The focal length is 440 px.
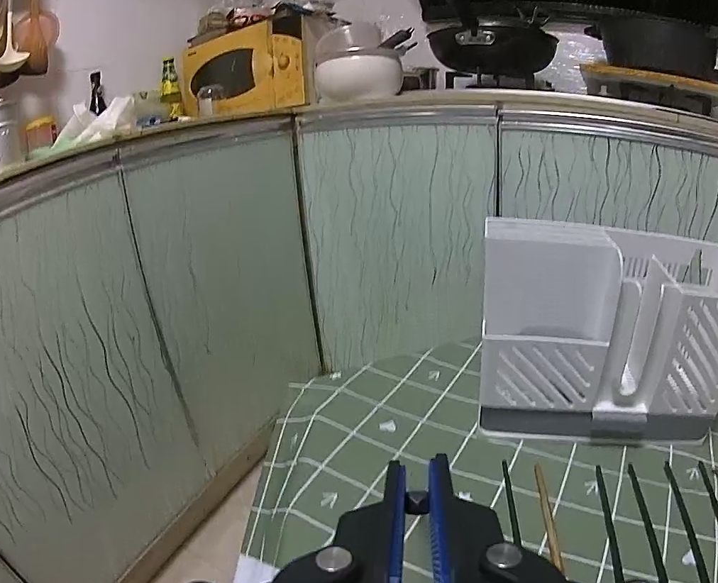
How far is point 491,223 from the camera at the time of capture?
1.158ft

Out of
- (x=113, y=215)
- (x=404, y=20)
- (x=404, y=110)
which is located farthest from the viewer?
(x=404, y=20)

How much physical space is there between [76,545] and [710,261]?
0.956 m

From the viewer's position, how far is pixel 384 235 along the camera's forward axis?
94.5 cm

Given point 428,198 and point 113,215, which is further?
point 428,198

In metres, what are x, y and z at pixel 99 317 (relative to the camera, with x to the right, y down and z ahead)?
(-0.408, 0.022, 0.598)

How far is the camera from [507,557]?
6.6 cm

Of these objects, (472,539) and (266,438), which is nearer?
(472,539)

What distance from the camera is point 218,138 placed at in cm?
77.3

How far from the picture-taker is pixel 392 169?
87.8 cm

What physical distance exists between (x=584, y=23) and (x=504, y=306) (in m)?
1.193

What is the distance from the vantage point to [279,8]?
1050 mm

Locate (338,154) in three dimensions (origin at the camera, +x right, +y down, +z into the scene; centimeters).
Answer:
(-4.9, -30.1, 92.6)

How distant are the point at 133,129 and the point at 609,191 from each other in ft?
2.676

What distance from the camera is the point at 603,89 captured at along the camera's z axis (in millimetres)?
908

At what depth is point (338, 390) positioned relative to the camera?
45.7 cm

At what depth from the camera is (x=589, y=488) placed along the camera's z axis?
297mm

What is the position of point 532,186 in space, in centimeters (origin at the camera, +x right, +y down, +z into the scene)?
(31.3, -20.4, 75.2)

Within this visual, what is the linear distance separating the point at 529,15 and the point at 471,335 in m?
0.810

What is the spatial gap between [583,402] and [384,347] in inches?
29.42

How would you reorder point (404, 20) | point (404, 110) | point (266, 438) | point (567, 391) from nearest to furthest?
point (567, 391) → point (404, 110) → point (266, 438) → point (404, 20)

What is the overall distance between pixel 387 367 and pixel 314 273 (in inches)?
24.24

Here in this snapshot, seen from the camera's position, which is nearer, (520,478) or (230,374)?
(520,478)
